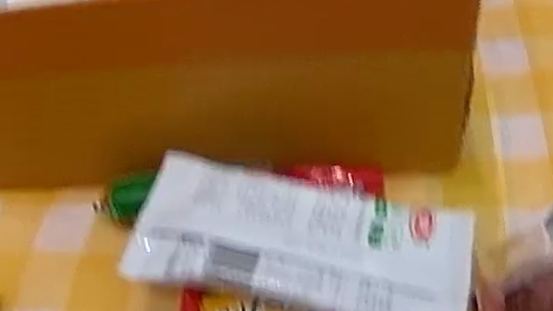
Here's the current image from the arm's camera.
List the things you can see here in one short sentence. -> There is a brown box, a white packet with printing, some red packaging, a green object and a checked tablecloth.
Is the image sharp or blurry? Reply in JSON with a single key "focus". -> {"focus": "blurry"}
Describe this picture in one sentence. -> A white printed packet lies on top of red packaging and beside a green object, in front of a brown box on a yellow and white checked tablecloth.
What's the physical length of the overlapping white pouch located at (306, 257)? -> I'd put the overlapping white pouch located at (306, 257) at 0.136 metres.
